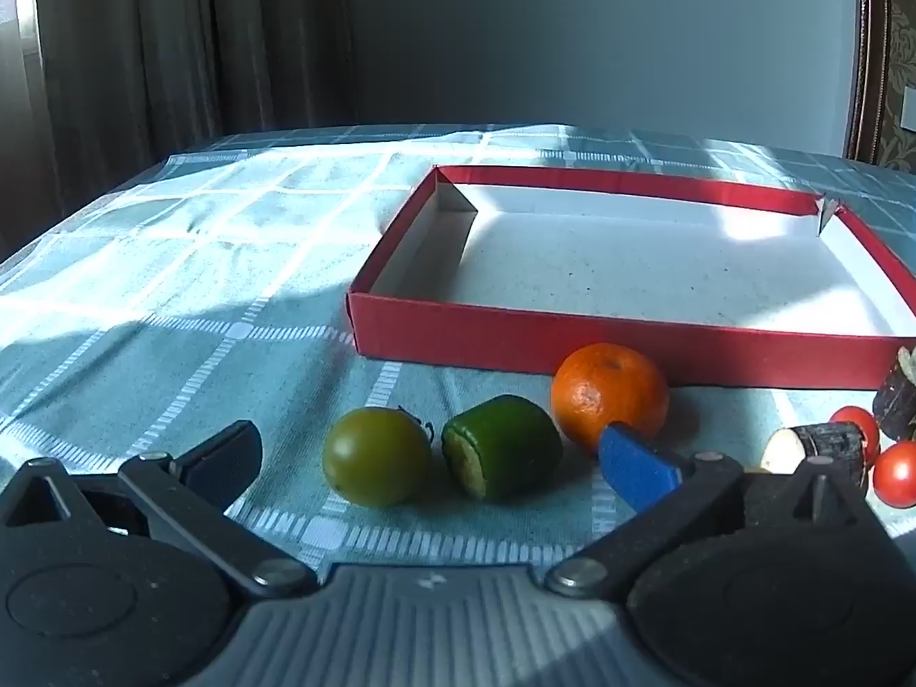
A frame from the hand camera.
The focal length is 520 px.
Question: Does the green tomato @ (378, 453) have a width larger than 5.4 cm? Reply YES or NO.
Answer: NO

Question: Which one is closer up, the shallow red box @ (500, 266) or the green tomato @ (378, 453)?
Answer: green tomato

